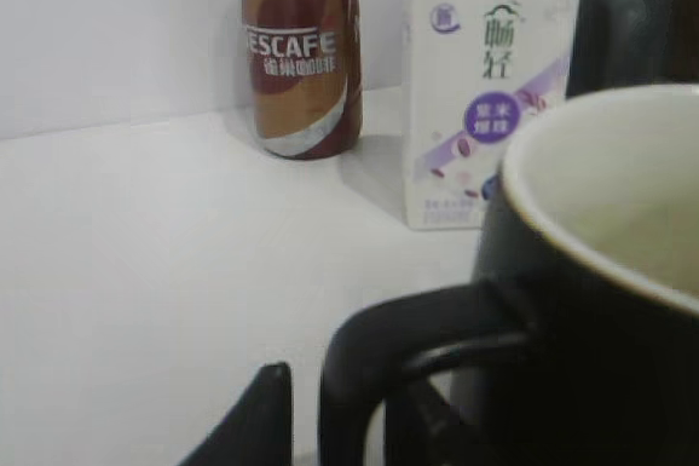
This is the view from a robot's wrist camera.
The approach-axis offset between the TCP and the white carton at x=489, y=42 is 11.1 cm.
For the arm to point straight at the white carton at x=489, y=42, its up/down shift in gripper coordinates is 6.9 cm up.
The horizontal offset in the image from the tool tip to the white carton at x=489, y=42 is 5.1 cm to the right.
